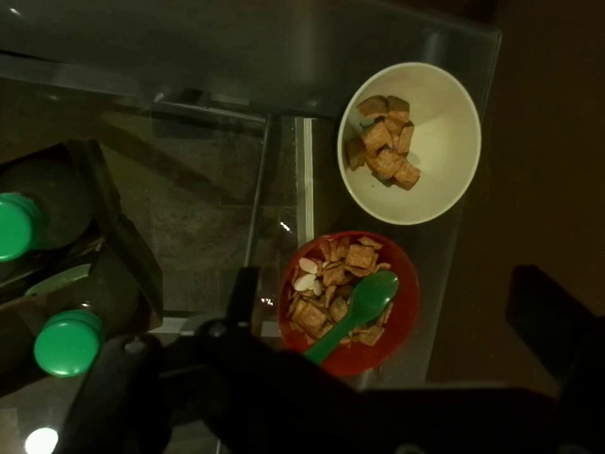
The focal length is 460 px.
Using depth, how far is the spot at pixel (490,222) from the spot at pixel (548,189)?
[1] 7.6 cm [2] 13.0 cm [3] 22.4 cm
1

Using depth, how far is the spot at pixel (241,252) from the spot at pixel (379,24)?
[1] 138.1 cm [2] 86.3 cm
2

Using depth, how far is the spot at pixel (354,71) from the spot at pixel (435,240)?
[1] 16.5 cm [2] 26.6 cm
1

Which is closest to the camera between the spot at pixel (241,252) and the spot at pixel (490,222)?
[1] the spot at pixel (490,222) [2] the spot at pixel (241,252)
1

